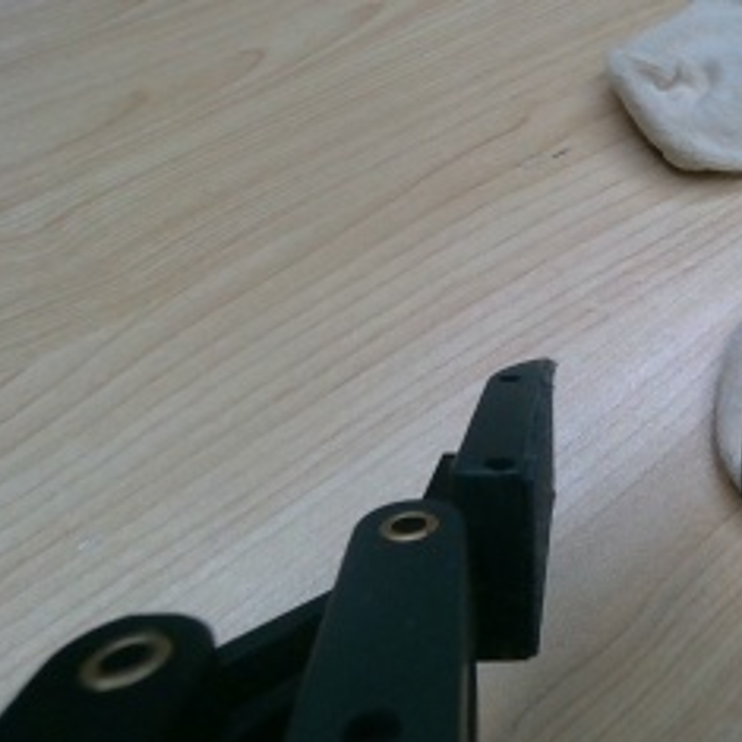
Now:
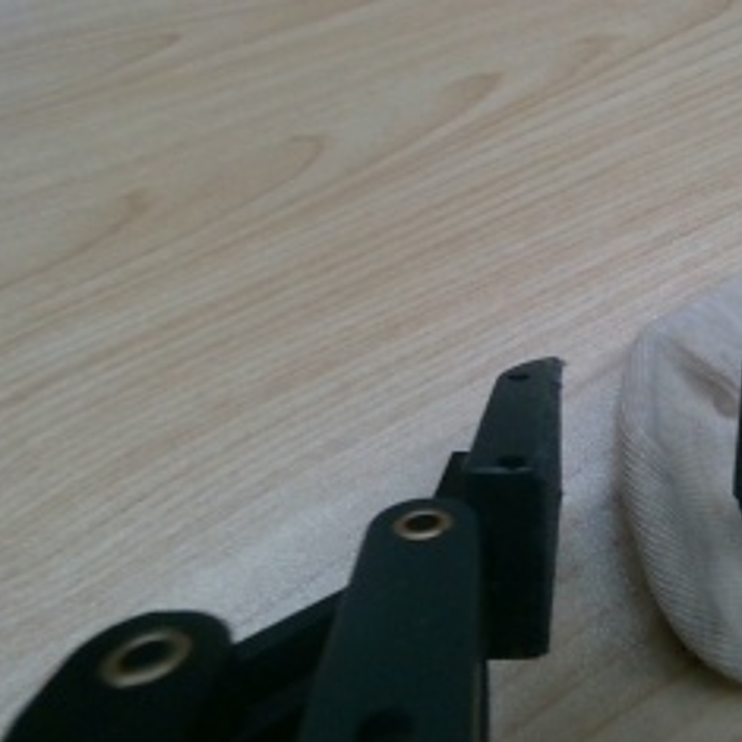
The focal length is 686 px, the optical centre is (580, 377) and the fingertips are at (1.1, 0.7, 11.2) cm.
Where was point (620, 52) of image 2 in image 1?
out of view
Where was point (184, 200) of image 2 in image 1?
[172, 92]
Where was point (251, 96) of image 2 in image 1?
[207, 30]
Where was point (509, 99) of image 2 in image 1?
[391, 17]
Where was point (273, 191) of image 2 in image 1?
[233, 81]
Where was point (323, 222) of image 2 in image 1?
[271, 95]
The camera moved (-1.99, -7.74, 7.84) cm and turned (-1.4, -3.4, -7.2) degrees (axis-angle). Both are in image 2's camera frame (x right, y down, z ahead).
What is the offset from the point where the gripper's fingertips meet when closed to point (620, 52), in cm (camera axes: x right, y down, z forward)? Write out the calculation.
Same point in image 1: out of view, so can't triangulate
Depth: about 19.4 cm
Right of the camera = (x - centre x) * depth / focal length = (620 - 580) * 19.4 / 686 = 1.1 cm
Down from the camera = (y - centre y) * depth / focal length = (52 - 377) * 19.4 / 686 = -9.2 cm
From the fingertips = (right, down, depth) - fingertips = (1.1, -9.2, 19.4) - (1.1, 0.7, 11.2) = (0.0, -9.9, 8.2) cm
Between the fingers? no
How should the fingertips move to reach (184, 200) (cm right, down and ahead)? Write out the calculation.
Same point in image 1: (172, 92)
Lens distortion: small
Without the rotation = (172, 92) rotated by (1.4, 3.4, 7.2) degrees = (260, 36)
Parallax in y = 36 - 200 = -164 px
Pixels from centre = 36 - 377 = -341 px
Depth = (focal length * move down - pixels from centre * move ahead) / parallax = (686 * (-7.74) - (-341) * 7.84) / (-164) = (-5309.64 - (-2673.44)) / (-164) = -2636.2 / (-164) = 16.1 cm
Right of the camera = (x - centre x) * depth / focal length = (184 - 580) * 16.1 / 686 = -9.3 cm
Down from the camera = (y - centre y) * depth / focal length = (200 - 377) * 16.1 / 686 = -4.2 cm
From the fingertips = (right, down, depth) - fingertips = (-9.3, -4.2, 16.1) - (1.1, 0.7, 11.2) = (-10.4, -4.9, 4.9) cm
Between the fingers? no
